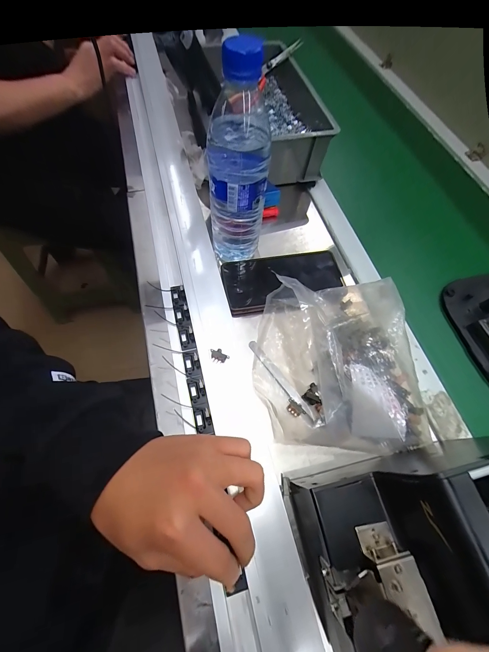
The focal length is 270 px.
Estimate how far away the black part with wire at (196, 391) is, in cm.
28.4
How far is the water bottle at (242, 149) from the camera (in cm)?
31.2
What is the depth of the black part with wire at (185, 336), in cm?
30.9
